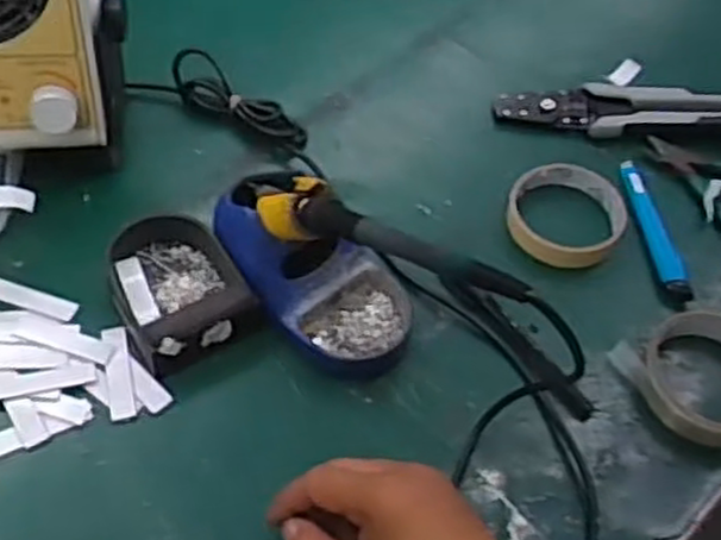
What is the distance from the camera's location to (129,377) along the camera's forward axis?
1.834 feet

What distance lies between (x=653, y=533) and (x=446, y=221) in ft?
0.801

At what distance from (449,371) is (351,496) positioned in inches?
5.86

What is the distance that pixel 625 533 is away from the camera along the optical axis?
0.514m

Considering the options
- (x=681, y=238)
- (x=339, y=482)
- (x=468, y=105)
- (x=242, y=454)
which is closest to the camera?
(x=339, y=482)

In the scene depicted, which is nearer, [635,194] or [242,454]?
[242,454]

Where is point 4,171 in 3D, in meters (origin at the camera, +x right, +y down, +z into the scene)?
(-0.244, -0.067, 0.627)

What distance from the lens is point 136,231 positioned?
2.027 ft

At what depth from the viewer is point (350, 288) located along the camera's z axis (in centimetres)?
60.6

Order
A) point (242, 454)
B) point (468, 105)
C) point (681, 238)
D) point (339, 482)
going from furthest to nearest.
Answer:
point (468, 105) → point (681, 238) → point (242, 454) → point (339, 482)

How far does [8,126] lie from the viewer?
1.938ft

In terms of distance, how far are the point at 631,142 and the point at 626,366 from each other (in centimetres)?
20.1

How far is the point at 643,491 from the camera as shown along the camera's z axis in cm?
54.8

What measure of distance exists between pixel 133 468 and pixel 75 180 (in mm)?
227

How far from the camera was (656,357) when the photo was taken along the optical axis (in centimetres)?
57.5

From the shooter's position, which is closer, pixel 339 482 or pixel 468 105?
pixel 339 482

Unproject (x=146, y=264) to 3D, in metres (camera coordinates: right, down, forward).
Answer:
(-0.141, -0.004, 0.605)

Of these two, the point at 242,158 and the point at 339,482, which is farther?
the point at 242,158

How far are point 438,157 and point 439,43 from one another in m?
0.139

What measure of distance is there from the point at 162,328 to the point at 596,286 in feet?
0.953

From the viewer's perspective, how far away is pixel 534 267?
0.633m

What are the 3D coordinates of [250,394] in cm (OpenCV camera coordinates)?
(-6.7, 7.5, 56.0)

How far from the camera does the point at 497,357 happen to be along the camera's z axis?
58.7 centimetres
